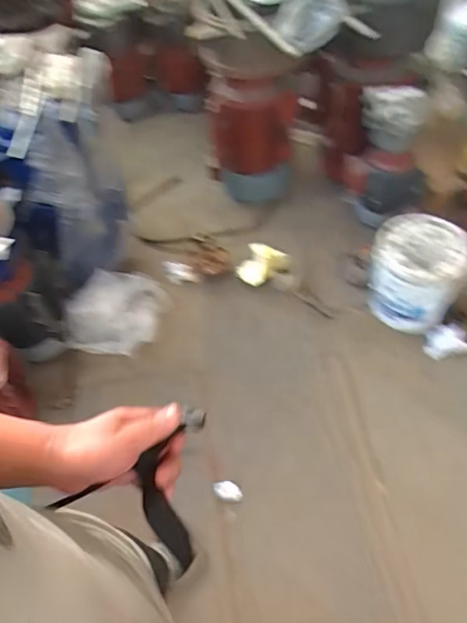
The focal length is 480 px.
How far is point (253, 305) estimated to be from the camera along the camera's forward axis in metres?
1.96

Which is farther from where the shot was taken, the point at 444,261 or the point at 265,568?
the point at 444,261

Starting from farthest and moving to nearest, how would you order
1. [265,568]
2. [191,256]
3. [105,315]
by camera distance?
[191,256], [105,315], [265,568]

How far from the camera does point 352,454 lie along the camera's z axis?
158.5cm

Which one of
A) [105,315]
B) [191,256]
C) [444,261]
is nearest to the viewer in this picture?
[444,261]

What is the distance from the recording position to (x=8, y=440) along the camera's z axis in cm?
42.1

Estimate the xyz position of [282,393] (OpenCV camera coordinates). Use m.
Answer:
(0.166, 0.281, 1.660)

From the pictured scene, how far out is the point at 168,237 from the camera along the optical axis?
7.664 feet

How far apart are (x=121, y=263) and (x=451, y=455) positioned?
144.1 cm

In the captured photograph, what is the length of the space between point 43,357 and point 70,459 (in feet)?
4.76

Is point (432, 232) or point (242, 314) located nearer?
point (432, 232)

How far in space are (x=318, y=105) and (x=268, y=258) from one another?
946mm

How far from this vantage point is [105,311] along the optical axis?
1.83 m

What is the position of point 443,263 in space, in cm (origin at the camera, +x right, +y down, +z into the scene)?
(68.1, -15.6, 162.3)

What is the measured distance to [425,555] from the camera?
1419 mm

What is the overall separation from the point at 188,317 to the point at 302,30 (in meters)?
1.27

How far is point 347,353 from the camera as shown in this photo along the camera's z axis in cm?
178.2

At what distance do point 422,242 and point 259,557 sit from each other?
1143 mm

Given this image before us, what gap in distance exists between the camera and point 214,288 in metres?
2.05

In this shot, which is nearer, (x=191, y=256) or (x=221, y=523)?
(x=221, y=523)

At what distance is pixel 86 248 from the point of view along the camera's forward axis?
1.98 m

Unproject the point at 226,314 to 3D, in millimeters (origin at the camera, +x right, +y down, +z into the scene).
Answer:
(-30, 13, 1941)

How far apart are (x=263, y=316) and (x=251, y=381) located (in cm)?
32.7
